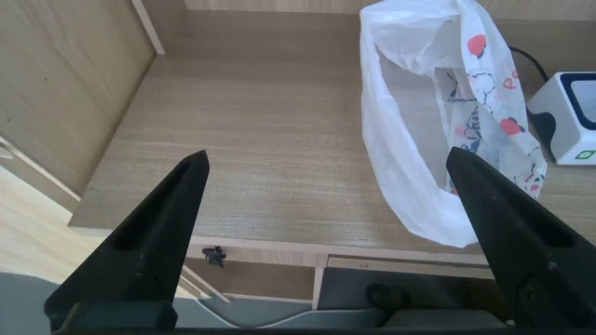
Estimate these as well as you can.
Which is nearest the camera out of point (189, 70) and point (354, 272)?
point (189, 70)
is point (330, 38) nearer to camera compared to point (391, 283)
yes
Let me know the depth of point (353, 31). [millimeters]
564
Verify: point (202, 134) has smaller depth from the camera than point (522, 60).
yes
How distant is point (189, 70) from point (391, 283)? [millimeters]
865
